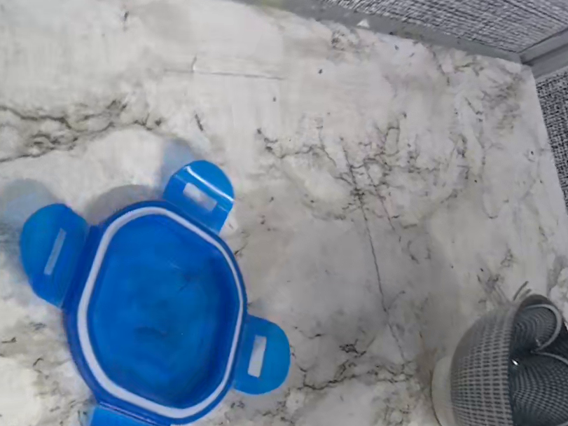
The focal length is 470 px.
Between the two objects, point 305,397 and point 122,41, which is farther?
point 305,397

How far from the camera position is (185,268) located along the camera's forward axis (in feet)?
0.645

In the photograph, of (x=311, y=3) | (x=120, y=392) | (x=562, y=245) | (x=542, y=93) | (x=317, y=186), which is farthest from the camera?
(x=542, y=93)

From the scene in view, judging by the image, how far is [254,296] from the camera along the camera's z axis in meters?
0.230

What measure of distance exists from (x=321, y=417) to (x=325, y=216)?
10.4 cm

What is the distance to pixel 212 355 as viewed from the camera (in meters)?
0.199

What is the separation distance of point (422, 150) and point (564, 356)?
0.521 feet

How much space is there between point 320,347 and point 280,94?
134 mm

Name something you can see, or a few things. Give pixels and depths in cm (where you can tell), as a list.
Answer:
- dark grey flower-shaped dish [524,397]
- loose lid [155,312]: 18.1 cm

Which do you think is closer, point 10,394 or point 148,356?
point 10,394

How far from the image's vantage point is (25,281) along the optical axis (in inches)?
5.80

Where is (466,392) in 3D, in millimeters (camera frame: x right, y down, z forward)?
(98, 97, 292)

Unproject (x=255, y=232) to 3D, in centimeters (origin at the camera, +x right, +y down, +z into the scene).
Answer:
(-1.6, 1.0, 24.1)

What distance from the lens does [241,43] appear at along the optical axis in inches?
10.52

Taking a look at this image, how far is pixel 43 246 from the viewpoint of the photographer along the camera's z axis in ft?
0.487

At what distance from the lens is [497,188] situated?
1.575 feet

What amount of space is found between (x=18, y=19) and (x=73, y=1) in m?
0.028

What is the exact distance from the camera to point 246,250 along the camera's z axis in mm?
233
